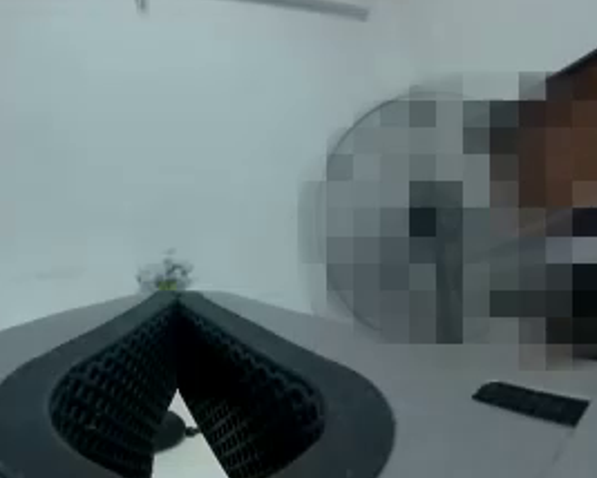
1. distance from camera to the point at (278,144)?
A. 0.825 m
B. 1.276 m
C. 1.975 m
B.
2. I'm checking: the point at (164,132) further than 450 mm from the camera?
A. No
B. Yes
B.
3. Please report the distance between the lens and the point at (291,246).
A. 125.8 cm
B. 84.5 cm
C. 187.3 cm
A.
